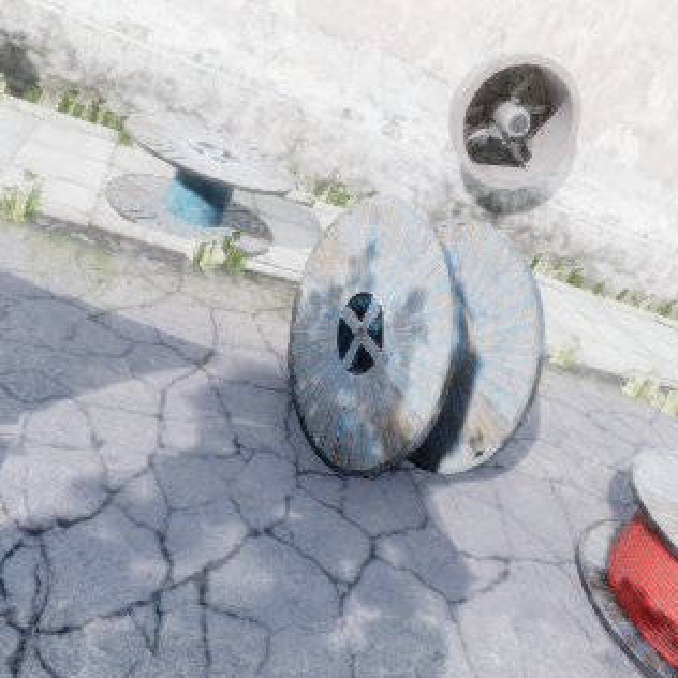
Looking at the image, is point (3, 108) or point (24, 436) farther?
point (3, 108)

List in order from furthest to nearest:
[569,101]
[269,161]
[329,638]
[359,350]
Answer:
[569,101] → [269,161] → [359,350] → [329,638]

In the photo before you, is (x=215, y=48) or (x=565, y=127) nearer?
(x=215, y=48)

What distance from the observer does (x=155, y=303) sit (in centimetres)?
656

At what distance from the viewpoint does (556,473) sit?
6.73 m

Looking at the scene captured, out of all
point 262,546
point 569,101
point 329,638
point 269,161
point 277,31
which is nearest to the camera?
point 329,638

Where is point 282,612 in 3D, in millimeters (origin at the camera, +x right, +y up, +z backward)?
(-309, -1564, -4139)

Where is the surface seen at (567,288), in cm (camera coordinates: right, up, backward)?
(437, 99, -1267)

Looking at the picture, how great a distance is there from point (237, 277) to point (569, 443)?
160 inches

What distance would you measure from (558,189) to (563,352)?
14.4 feet

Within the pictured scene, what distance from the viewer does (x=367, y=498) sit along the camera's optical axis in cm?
530

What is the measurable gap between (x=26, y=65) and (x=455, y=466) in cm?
849

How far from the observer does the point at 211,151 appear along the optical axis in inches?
330

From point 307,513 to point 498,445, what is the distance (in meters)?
1.45

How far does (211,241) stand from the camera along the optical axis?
8.14 metres

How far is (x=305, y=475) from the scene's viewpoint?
17.3 ft

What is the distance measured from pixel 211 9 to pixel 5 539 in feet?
27.3

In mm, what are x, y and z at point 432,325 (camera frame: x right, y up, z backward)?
(628, 106, -4487)

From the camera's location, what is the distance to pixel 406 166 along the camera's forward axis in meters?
11.6

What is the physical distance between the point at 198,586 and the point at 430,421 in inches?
65.4

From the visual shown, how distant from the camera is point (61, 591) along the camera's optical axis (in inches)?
148

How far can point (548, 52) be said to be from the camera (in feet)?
35.8

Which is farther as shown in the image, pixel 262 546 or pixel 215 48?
pixel 215 48
